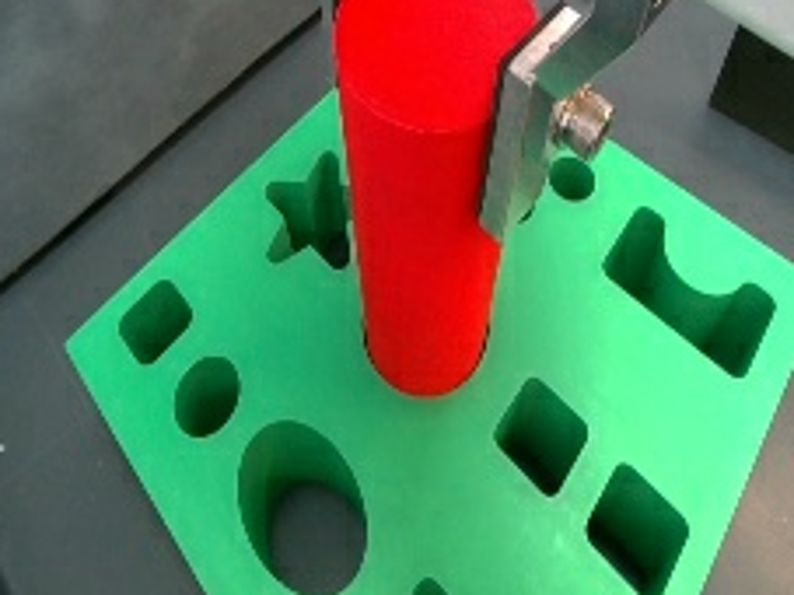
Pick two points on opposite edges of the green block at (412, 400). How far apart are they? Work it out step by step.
True size ≈ 25.1 cm
Opposite edges: (129, 284), (727, 530)
Size in the image = √((727 − 129)² + (530 − 284)²) = 647 px
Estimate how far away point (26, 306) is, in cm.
31.3
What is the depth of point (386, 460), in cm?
20.5
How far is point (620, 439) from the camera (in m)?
0.20
